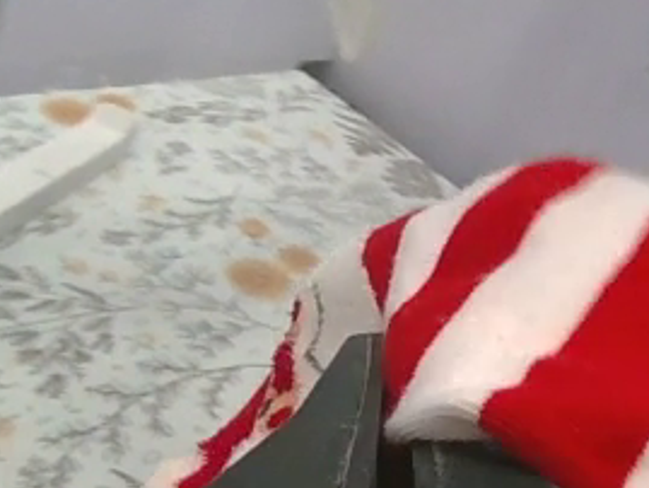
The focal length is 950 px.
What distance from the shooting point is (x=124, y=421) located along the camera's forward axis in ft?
1.481

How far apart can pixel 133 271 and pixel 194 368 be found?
82 mm

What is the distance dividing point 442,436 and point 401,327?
0.018m

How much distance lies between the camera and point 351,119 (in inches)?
31.91

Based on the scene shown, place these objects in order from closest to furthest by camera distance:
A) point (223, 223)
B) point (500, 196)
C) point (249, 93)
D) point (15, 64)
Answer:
point (500, 196) < point (223, 223) < point (15, 64) < point (249, 93)

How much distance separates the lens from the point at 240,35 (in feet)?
2.658

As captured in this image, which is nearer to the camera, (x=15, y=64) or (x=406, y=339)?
(x=406, y=339)

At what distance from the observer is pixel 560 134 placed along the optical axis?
2.433 feet

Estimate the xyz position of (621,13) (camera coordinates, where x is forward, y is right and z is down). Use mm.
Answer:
(689, 221, -171)

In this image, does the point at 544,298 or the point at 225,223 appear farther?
the point at 225,223

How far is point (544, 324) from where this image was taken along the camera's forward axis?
0.107 metres

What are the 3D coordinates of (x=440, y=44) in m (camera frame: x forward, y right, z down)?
(0.811, 0.101, -0.171)

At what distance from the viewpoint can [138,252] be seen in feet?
1.858

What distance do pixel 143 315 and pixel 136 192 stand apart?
0.405ft

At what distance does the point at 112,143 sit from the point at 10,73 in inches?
4.46

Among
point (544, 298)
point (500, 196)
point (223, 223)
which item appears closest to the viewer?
point (544, 298)

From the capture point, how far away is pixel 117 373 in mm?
477

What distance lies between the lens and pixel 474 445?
0.099 metres

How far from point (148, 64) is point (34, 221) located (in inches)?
9.34

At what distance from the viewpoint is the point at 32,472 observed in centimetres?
41.2

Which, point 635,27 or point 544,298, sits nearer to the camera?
point 544,298

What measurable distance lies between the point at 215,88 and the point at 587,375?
0.706 m

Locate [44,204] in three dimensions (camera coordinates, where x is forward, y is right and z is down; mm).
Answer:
(570, -163, -23)
